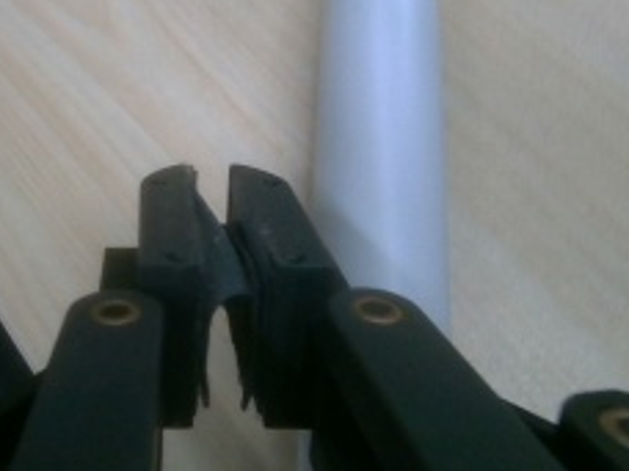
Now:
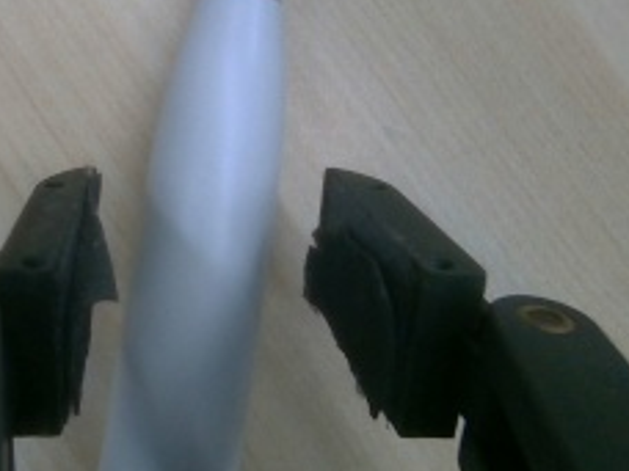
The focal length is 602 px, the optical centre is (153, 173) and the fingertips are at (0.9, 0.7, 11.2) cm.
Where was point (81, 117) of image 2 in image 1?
[255, 16]
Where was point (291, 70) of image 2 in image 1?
out of view
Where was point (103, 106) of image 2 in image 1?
[272, 8]
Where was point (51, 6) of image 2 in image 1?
out of view
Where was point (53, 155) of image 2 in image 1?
[236, 48]
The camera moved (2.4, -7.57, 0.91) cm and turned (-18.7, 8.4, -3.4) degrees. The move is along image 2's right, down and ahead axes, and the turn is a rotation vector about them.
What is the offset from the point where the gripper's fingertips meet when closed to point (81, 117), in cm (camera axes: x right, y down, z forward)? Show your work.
Match in image 1: (255, 16)
Lens distortion: small
Corrected for the turn = (255, 16) rotated by (18.7, -8.4, 3.4) degrees = (190, -213)
Shift in y = -213 − 117 = -330 px
Pixels from centre = -213 − 173 = -386 px
Depth = (focal length × move down − pixels from centre × move ahead) / shift = (602 × (-7.57) − (-386) × 0.91) / (-330) = (-4557.14 − (-351.26)) / (-330) = -4205.88 / (-330) = 12.7 cm
Right of the camera = (x − centre x) × depth / focal length = (81 − 153) × 12.7 / 602 = -1.5 cm
Down from the camera = (y − centre y) × depth / focal length = (117 − 173) × 12.7 / 602 = -1.2 cm
Offset = (right, down, depth) − fingertips = (-1.5, -1.2, 12.7) − (0.9, 0.7, 11.2) = (-2.4, -1.9, 1.5) cm
If I closed now, would that point be between the fingertips? no
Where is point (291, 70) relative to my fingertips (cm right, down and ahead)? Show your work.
Match in image 1: out of view, so can't triangulate
Depth ≈ 13.0 cm
Right of the camera = (x − centre x) × depth / focal length = (291 − 153) × 13.0 / 602 = 3.0 cm
Down from the camera = (y − centre y) × depth / focal length = (70 − 173) × 13.0 / 602 = -2.2 cm
Offset = (right, down, depth) − fingertips = (3.0, -2.2, 13.0) − (0.9, 0.7, 11.2) = (2.1, -2.9, 1.8) cm
If I closed now, would that point be between the fingertips? no
